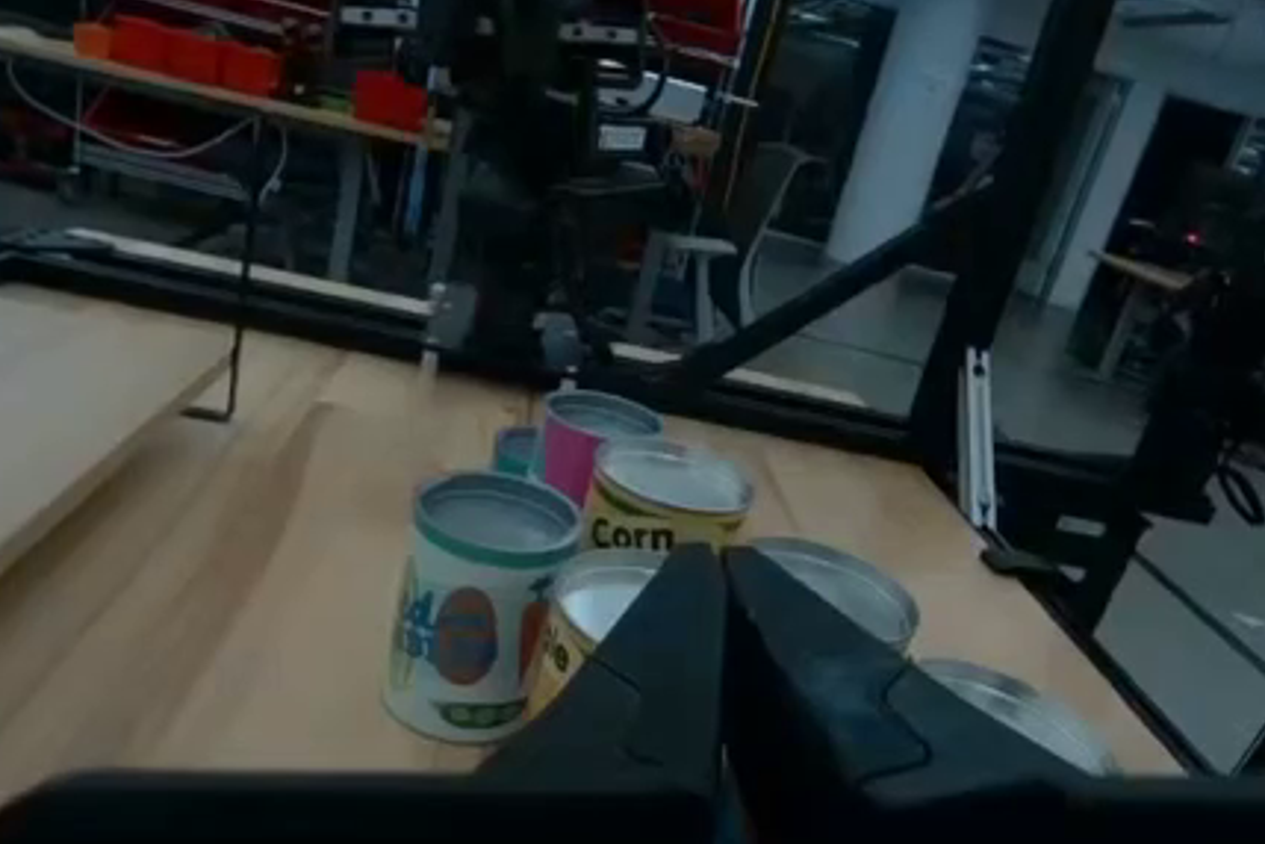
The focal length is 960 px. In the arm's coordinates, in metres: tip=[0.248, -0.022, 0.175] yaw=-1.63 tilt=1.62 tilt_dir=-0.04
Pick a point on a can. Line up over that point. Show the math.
Can: at (499, 526)
Spot straight below the gripper: below the image
Offset right in the image ≈ -0.042 m
Offset up in the image ≈ 0.227 m
Image right, in the arm's axes = (cos(yaw), sin(yaw)) = (cos(-1.63), sin(-1.63)) = (-0.059, -0.998)
Image up, in the arm's axes = (-sin(yaw), cos(yaw)) = (0.998, -0.059)
Move = offset right * image right + offset up * image up = -0.042 * (-0.059, -0.998) + 0.227 * (0.998, -0.059) = (0.229, 0.029) m
Target = tip + move = (0.248, -0.022) + (0.229, 0.029) = (0.477, 0.007) m
Length of the move = sqrt(0.229^2 + 0.029^2) = 0.231 m
Lined up to begin with (within 0.02 m)? 0.231 >= 0.02, so no
